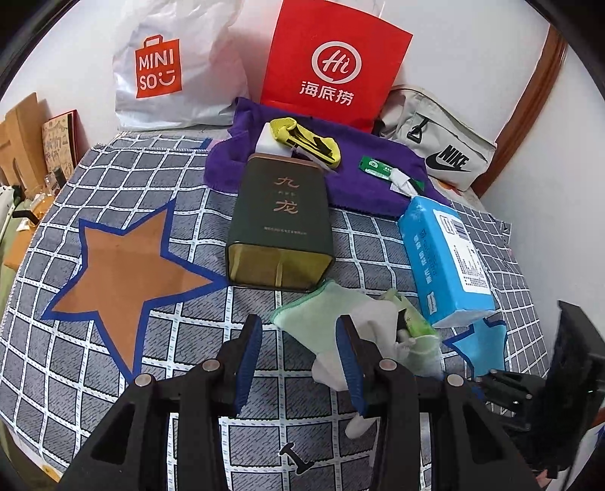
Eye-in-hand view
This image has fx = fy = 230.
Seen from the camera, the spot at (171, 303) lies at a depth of 6.8 inches.
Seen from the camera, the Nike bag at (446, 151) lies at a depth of 15.4 inches.
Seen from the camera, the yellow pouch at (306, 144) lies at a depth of 10.9 inches.
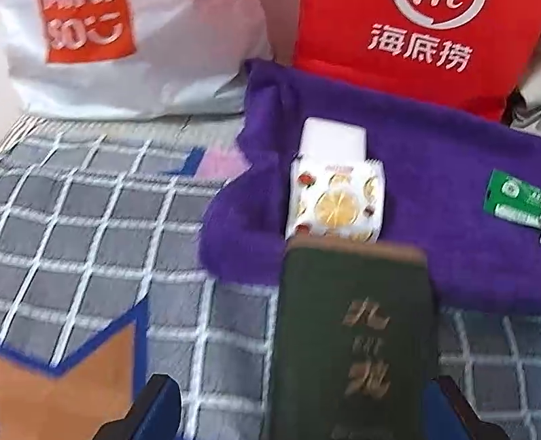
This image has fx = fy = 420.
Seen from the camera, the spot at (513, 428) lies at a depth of 8.2 inches.
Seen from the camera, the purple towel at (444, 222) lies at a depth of 12.5 inches.
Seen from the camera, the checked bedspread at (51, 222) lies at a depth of 11.1 inches.
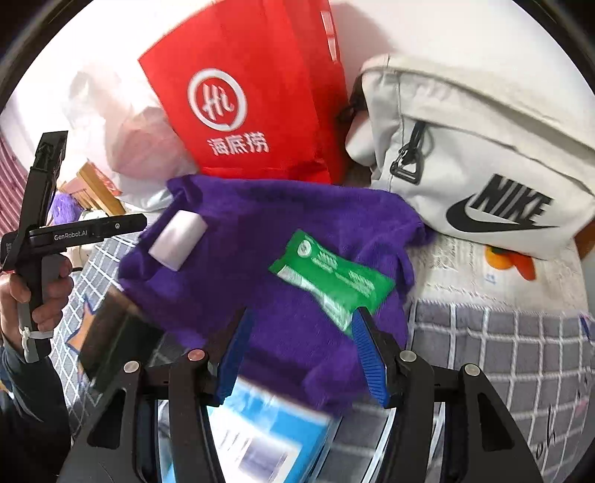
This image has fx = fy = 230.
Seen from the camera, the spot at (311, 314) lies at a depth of 8.0 inches.
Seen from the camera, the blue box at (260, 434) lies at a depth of 4.2 inches.
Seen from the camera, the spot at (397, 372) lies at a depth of 2.7 inches.
